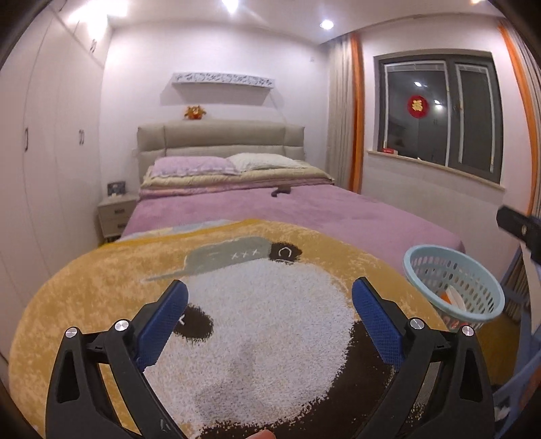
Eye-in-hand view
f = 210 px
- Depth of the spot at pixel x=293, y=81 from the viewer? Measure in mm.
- The spot at pixel x=293, y=81 sits 2205 mm from the camera.
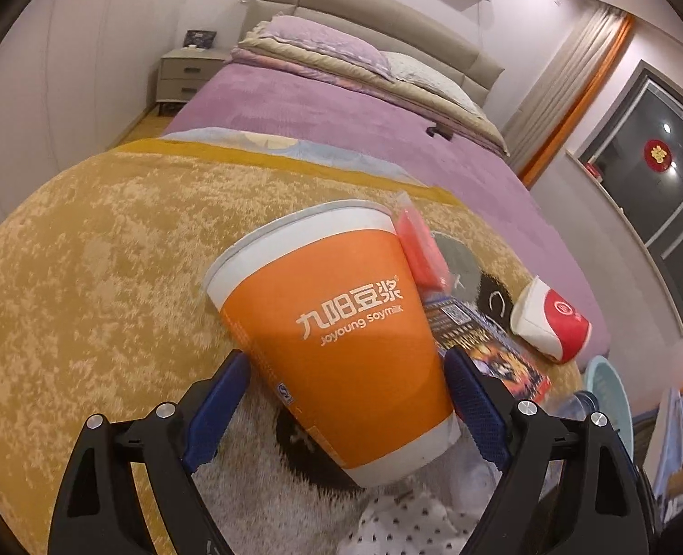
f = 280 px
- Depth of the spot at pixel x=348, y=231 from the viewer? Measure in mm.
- The spot at pixel x=348, y=231 sits 100 mm from the camera.
